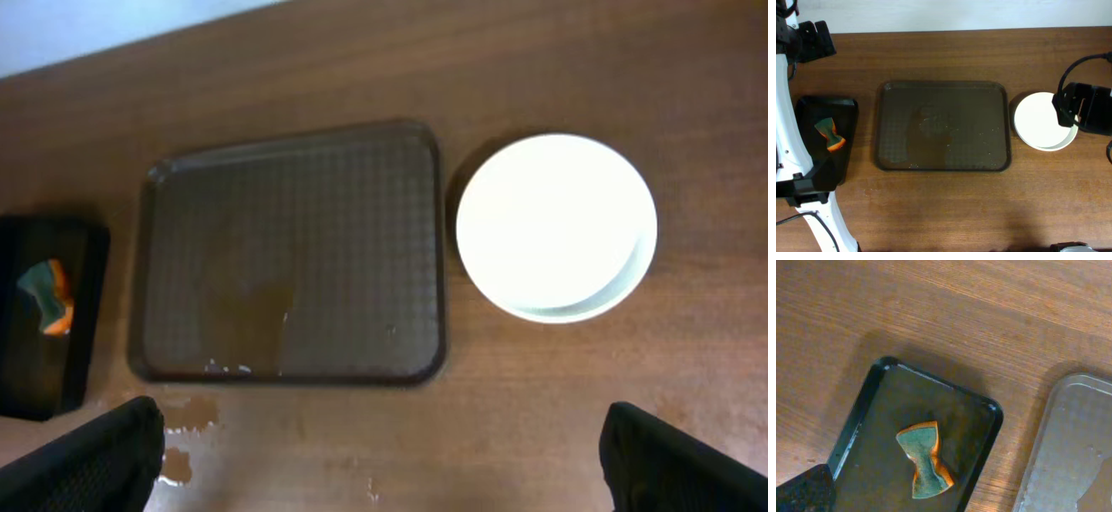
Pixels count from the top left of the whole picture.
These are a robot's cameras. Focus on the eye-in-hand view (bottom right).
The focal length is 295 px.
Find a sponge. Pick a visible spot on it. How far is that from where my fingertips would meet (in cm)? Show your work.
Where the fingertips would meet: pixel (979, 479), depth ~ 9.5 cm
Sponge: pixel (925, 472), depth ~ 38.8 cm
Ahead = object depth - fingertip depth = 38.8 - 9.5 = 29.3 cm
Right of the fingertips ~ -7.5 cm
Down from the fingertips ~ 9.5 cm
Straight-line distance = sqrt(ahead**2 + right**2 + down**2) = sqrt(29.3**2 + (-7.5)**2 + 9.5**2) = 31.7 cm
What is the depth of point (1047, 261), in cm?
45.2
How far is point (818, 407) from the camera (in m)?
0.421
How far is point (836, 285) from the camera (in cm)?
44.0
